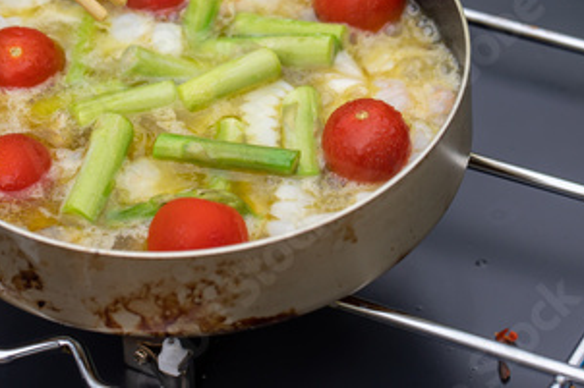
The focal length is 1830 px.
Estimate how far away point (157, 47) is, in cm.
58.9
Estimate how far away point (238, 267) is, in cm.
49.1
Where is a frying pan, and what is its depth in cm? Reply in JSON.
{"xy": [219, 269], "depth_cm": 49.0}
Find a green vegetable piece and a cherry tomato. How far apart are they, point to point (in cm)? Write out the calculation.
Green vegetable piece: at (225, 155), depth ~ 53.6 cm
Cherry tomato: at (196, 226), depth ~ 50.1 cm
Gap in the image plane ~ 2.0 cm
Depth gap = 53.6 - 50.1 = 3.5 cm
Total distance = sqrt(gap in the image plane**2 + depth gap**2) = sqrt(2.0**2 + 3.5**2) = 4.0 cm
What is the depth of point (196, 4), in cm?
59.5
